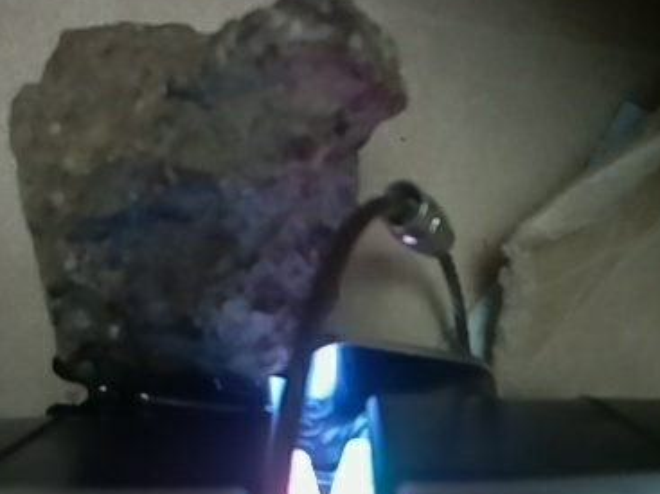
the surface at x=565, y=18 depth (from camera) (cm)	8.0
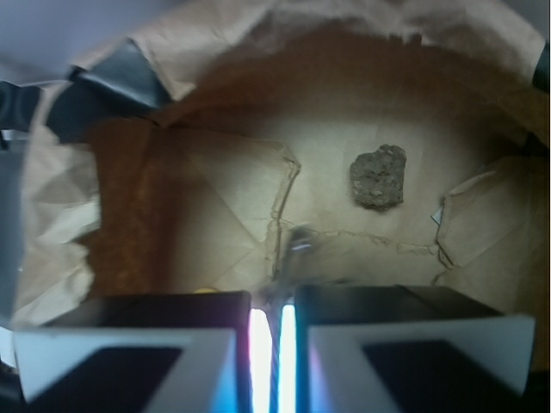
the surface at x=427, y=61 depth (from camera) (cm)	13.1
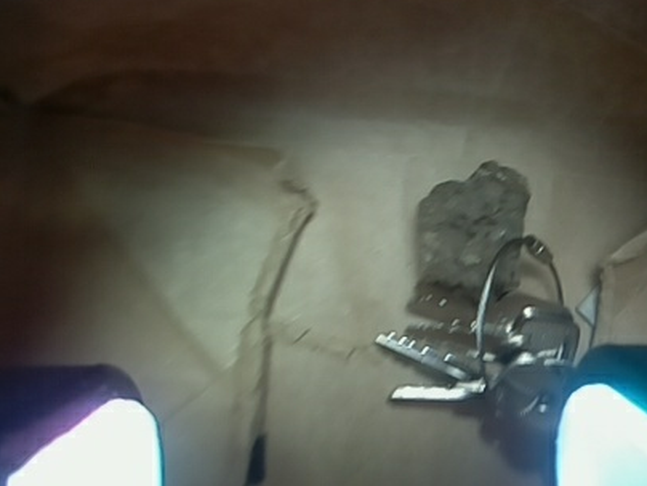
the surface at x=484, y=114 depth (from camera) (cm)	16.5
